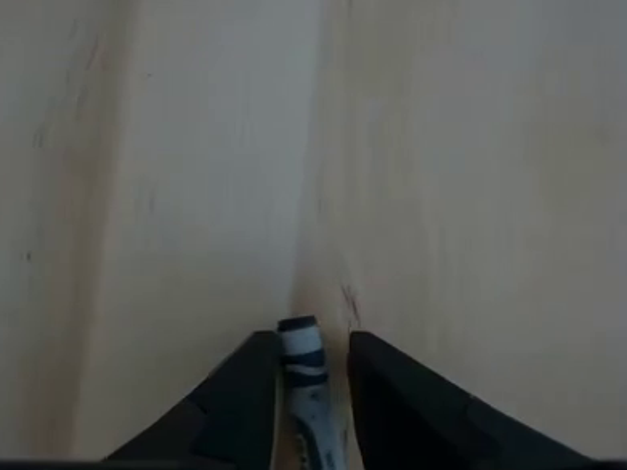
From where the picture was taken, the point at (361, 344) is about 0.097 metres away.
In this image, the depth of the grey-silver crayon at (305, 388) is roughly 0.094 metres.
The estimated distance from the point at (180, 388) to the grey-silver crayon at (305, 388) is 0.024 metres.
The distance between the lens and the point at (358, 206) is 0.110 metres.
The z-distance from the camera to the point at (242, 382) is 0.077 metres.
The point at (138, 416) and the point at (29, 77) sit about 0.071 metres from each other.
